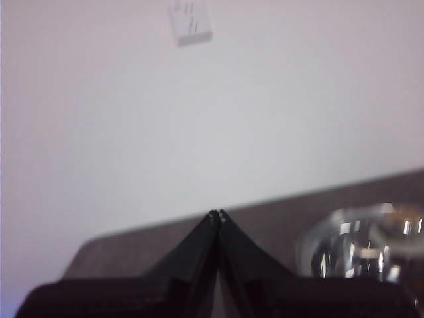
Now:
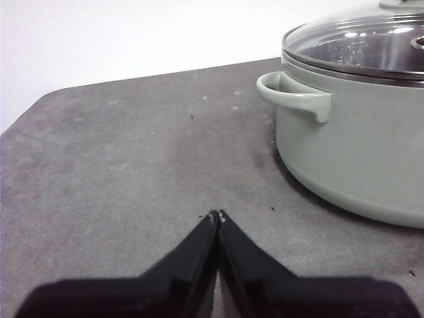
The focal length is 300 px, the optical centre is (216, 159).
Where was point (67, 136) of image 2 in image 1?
hidden
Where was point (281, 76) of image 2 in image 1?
hidden
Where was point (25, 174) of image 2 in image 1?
out of view
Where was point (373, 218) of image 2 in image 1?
out of view
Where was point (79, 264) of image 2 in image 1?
out of view
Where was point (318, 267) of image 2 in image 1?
out of view
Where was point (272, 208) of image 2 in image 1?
out of view
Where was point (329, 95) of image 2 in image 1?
out of view
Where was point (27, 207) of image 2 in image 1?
out of view
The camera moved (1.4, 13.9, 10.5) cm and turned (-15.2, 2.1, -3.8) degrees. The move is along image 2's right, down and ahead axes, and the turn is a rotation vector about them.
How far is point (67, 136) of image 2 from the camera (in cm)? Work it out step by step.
In image 1: hidden, so can't triangulate
Estimated depth ≈ 50.4 cm
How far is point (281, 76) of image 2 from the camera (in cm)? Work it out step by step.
In image 1: hidden, so can't triangulate
Estimated depth ≈ 27.7 cm
